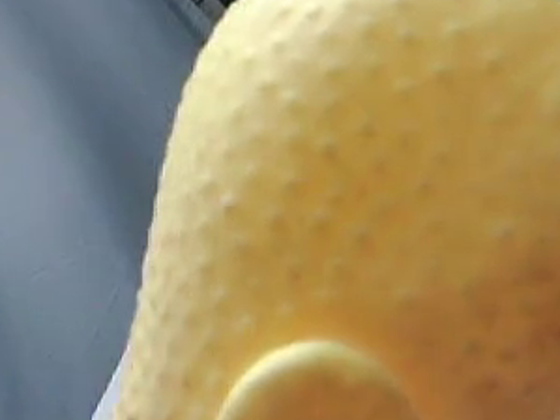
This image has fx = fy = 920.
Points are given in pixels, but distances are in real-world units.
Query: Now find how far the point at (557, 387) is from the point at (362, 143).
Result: 1.5 in
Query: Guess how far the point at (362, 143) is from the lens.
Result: 4.5 in
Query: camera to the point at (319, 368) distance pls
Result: 4.3 in
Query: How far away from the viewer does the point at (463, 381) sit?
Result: 4.5 in
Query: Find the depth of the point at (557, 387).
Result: 4.7 in
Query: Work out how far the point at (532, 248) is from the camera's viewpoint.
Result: 4.5 in
